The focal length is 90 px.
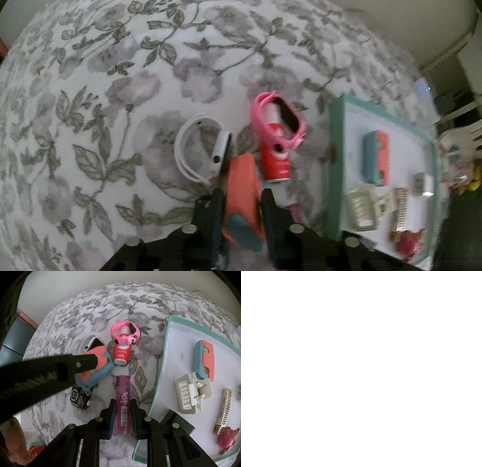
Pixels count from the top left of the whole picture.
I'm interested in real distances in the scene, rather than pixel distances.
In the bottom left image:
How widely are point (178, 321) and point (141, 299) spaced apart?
0.145 metres

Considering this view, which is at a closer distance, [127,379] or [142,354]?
[127,379]

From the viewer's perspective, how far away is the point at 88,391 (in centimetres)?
14.7

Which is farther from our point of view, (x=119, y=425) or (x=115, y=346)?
(x=115, y=346)

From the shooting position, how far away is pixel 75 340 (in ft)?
0.672

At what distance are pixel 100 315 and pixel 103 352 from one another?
150 mm

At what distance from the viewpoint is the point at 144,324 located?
0.165 m

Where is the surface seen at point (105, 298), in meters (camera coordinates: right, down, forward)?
(-0.057, -0.274, 0.233)

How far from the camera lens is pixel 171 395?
0.121 metres

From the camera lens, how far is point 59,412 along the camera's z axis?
0.542ft

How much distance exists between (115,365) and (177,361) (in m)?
0.104

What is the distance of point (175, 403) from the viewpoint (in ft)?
0.381

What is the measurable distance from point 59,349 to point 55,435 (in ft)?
0.776

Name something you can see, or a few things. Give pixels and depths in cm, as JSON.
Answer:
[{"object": "black toy car", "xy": [81, 397], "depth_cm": 13.6}, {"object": "purple lighter", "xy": [122, 403], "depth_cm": 11.7}]

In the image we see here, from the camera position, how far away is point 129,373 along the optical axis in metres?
0.148

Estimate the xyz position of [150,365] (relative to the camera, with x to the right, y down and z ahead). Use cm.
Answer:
(4.6, -1.8, 14.2)

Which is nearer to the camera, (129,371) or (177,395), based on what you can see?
(177,395)

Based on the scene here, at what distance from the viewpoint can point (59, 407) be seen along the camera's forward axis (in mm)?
168
